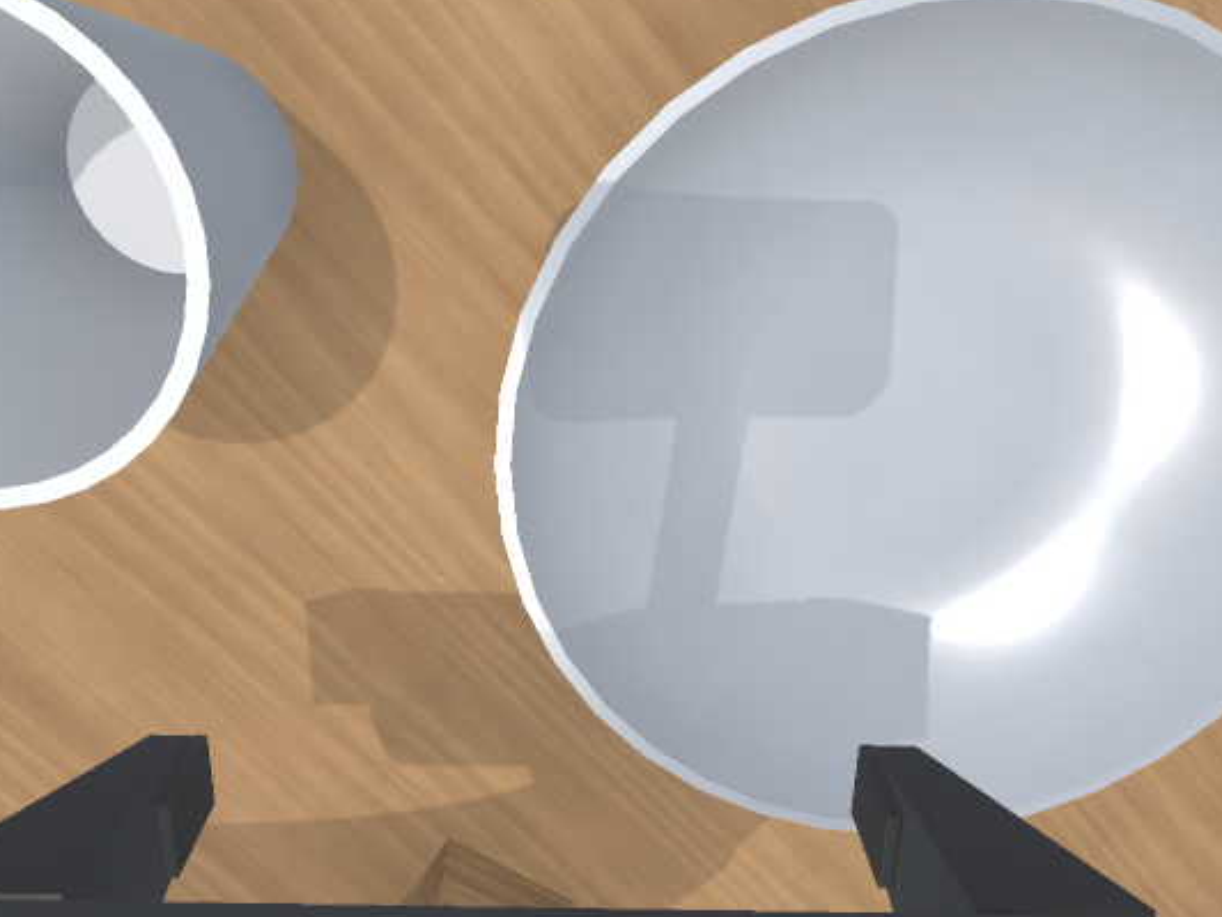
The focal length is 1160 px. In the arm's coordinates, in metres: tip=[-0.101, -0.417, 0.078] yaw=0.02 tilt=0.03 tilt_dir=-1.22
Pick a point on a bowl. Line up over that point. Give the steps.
Bowl: at (926, 401)
Where the gripper would land: (543, 560)
Gap right in the picture ≈ 0.085 m
Gap up in the picture ≈ 0.027 m
Picture right, in the arm's axes = (cos(yaw), sin(yaw)) = (cos(0.02), sin(0.02)) = (1.000, 0.020)
Picture up, in the arm's axes = (-sin(yaw), cos(yaw)) = (-0.020, 1.000)
Move = gap right × picture right + gap up × picture up = 0.085 × (1.000, 0.020) + 0.027 × (-0.020, 1.000) = (0.084, 0.029) m
Target = tip + move = (-0.101, -0.417) + (0.084, 0.029) = (-0.017, -0.388) m
Distance to move = √(0.084² + 0.029²) = 0.089 m
Lined up already (within 0.02 m)? 0.089 ≥ 0.02, so no
